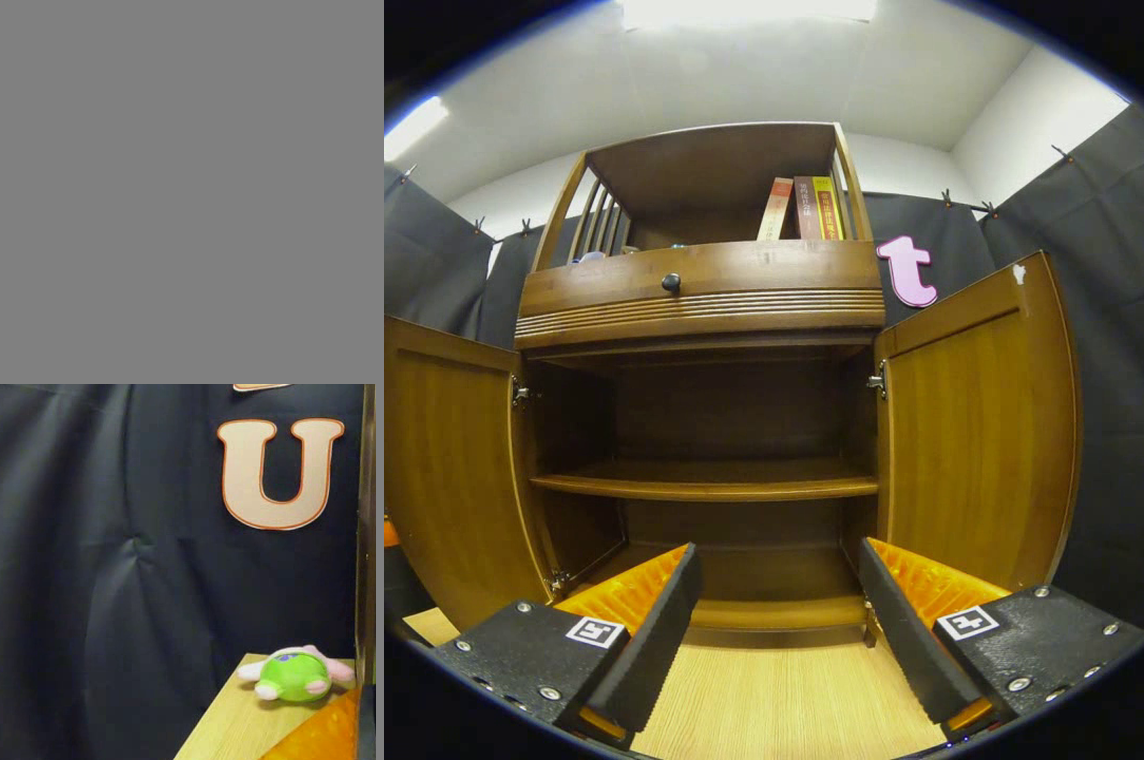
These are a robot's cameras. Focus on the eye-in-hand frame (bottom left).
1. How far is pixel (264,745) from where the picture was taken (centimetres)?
52.8 centimetres from the camera.
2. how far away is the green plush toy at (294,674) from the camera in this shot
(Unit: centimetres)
Roughly 63.4 centimetres from the viewpoint.
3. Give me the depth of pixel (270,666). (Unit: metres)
Estimated at 0.678 metres.
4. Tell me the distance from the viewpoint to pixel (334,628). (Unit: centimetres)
I'd estimate 90.0 centimetres.
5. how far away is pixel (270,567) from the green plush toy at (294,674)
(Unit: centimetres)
roughly 38.9 centimetres
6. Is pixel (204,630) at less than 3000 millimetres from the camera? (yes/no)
yes
